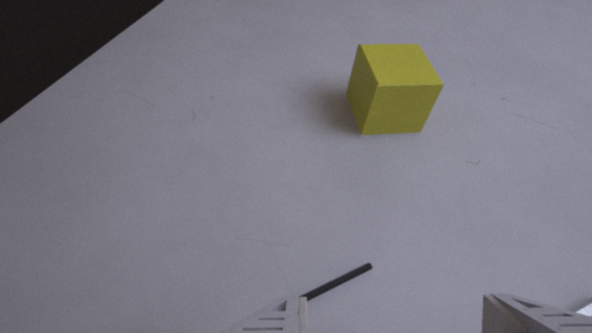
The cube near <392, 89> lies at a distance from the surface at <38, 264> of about one hundred sixty-nine millimetres.
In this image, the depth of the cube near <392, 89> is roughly one hundred eighty-six millimetres.
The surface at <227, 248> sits one hundred fifty-eight millimetres from the camera.
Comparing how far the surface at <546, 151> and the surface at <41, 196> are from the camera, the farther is the surface at <546, 151>.
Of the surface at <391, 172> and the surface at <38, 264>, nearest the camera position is the surface at <38, 264>.
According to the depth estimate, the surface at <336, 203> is one hundred seventy-eight millimetres from the camera.
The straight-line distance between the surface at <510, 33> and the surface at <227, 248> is two hundred seventy-eight millimetres.
